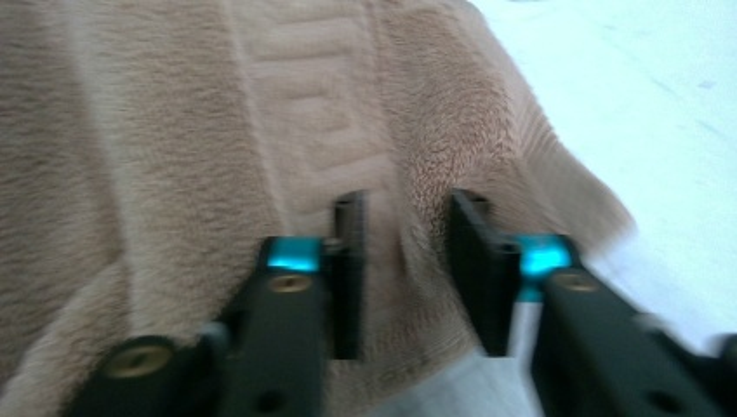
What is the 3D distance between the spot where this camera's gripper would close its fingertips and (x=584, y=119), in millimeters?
73

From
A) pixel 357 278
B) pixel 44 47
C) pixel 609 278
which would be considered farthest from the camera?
pixel 44 47

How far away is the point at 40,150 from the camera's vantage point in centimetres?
10.7

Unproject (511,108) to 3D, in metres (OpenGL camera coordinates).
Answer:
(0.040, 0.028, -0.104)

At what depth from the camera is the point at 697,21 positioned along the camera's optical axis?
0.138 meters

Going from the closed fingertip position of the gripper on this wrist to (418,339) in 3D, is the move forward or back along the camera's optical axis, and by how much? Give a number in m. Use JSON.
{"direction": "back", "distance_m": 0.028}

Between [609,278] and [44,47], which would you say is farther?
[44,47]

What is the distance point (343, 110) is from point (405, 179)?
0.101 ft

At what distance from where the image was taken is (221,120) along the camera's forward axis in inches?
4.34

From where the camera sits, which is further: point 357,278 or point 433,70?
point 433,70

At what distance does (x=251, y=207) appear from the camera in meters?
0.098

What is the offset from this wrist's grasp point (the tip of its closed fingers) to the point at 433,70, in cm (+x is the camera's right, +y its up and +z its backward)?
(1.2, 4.9, -0.5)

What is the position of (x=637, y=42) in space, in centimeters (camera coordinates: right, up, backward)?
(9.8, 6.0, -13.6)

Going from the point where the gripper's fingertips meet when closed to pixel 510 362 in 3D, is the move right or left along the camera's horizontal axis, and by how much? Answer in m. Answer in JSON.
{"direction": "right", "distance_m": 0.024}

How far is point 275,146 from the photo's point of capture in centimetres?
10.6

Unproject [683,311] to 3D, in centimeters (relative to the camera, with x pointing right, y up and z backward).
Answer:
(8.5, -2.8, -10.0)

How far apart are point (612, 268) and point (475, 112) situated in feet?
0.182

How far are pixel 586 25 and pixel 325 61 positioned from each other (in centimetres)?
9.8

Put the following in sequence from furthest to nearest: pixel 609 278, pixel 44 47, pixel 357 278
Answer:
pixel 44 47, pixel 609 278, pixel 357 278

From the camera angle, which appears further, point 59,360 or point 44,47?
point 44,47

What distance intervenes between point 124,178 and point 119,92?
33mm

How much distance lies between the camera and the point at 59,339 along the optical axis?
8.5 cm

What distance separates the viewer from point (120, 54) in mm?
123

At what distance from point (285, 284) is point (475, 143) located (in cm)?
6.3

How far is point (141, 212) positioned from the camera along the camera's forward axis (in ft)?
0.316

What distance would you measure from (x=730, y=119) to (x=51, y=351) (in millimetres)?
202

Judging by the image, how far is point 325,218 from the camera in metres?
0.099
